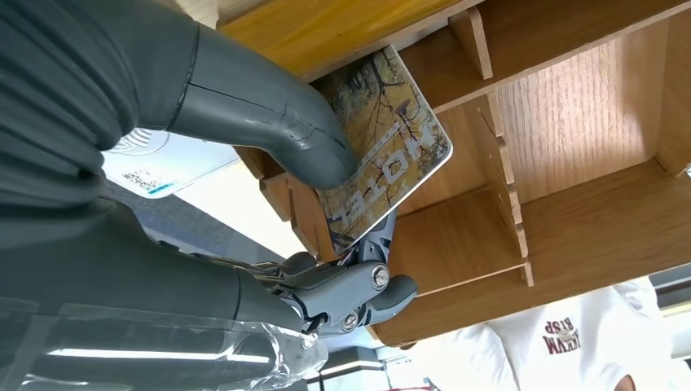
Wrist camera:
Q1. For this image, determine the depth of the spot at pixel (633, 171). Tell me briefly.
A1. Relative to the camera, the spot at pixel (633, 171) sits at a depth of 216 mm.

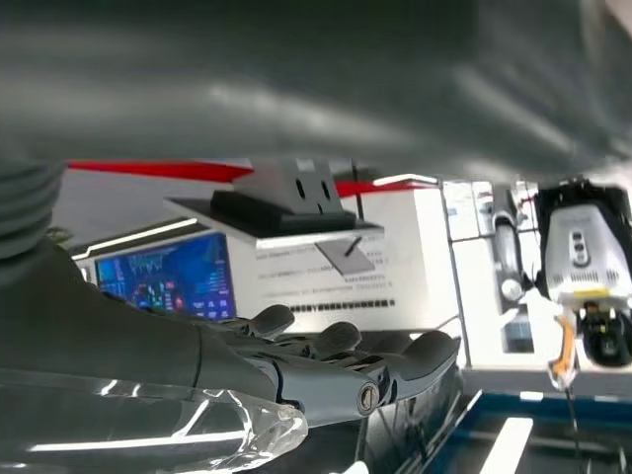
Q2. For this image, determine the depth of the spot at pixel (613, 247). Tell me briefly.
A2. Relative to the camera, the spot at pixel (613, 247) sits at a depth of 1486 mm.

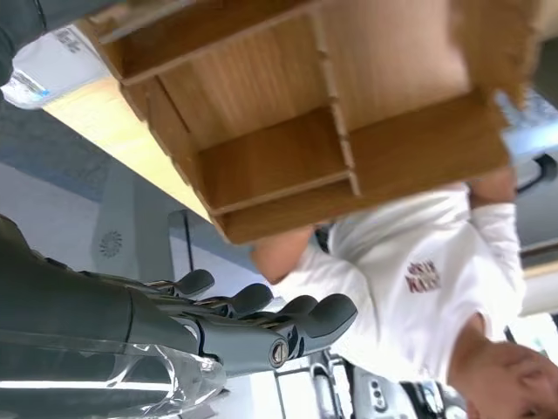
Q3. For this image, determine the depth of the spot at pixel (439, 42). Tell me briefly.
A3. Relative to the camera, the spot at pixel (439, 42) sits at a depth of 248 mm.

